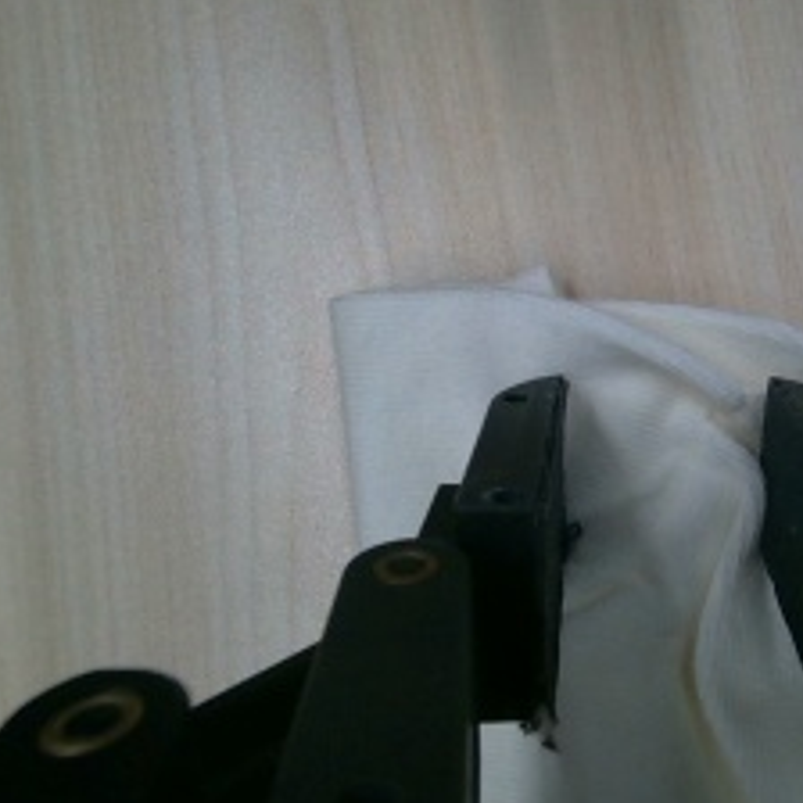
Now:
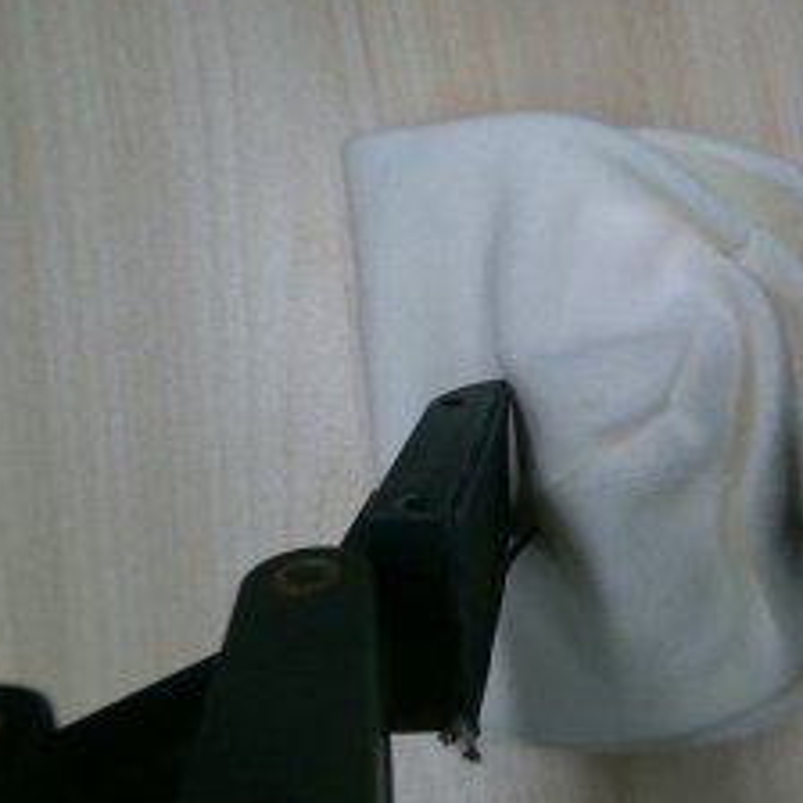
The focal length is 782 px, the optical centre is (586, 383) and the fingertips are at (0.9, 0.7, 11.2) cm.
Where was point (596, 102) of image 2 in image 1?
[607, 227]
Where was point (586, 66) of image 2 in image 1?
[596, 188]
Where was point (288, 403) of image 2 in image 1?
[290, 539]
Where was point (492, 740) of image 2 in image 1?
out of view
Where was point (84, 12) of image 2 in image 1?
[89, 133]
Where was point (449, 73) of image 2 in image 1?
[457, 195]
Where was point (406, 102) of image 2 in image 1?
[412, 225]
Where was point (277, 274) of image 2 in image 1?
[280, 404]
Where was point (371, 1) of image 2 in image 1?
[377, 121]
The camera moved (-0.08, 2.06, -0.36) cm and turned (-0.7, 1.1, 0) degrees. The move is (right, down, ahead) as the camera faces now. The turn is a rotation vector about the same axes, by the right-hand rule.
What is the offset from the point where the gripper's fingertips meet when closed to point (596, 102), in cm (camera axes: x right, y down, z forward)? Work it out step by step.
Match in image 1: (607, 227)
Lens distortion: small
Corrected for the turn = (607, 227) rotated by (0.7, -1.1, 0) degrees = (592, 217)
Shift in y = 217 - 102 = 115 px
Pixels from centre = 217 - 383 = -166 px
Depth = (focal length × move down - pixels from centre × move ahead) / shift = (782 × 2.06 - (-166) × (-0.36)) / 115 = (1610.92 - 59.76) / 115 = 1551.16 / 115 = 13.5 cm
Right of the camera = (x - centre x) × depth / focal length = (596 - 586) × 13.5 / 782 = 0.2 cm
Down from the camera = (y - centre y) × depth / focal length = (102 - 383) × 13.5 / 782 = -4.9 cm
Offset = (right, down, depth) - fingertips = (0.2, -4.9, 13.5) - (0.9, 0.7, 11.2) = (-0.7, -5.6, 2.3) cm
Between the fingers? no
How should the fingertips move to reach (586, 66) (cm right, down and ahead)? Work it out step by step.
Match in image 1: (596, 188)
Lens distortion: small
Corrected for the turn = (596, 188) rotated by (0.7, -1.1, 0) degrees = (581, 178)
Shift in y = 178 - 66 = 112 px
Pixels from centre = 178 - 383 = -205 px
Depth = (focal length × move down - pixels from centre × move ahead) / shift = (782 × 2.06 - (-205) × (-0.36)) / 112 = (1610.92 - 73.8) / 112 = 1537.12 / 112 = 13.7 cm
Right of the camera = (x - centre x) × depth / focal length = (586 - 586) × 13.7 / 782 = 0.0 cm
Down from the camera = (y - centre y) × depth / focal length = (66 - 383) × 13.7 / 782 = -5.6 cm
Offset = (right, down, depth) - fingertips = (0.0, -5.6, 13.7) - (0.9, 0.7, 11.2) = (-0.9, -6.3, 2.5) cm
Between the fingers? no
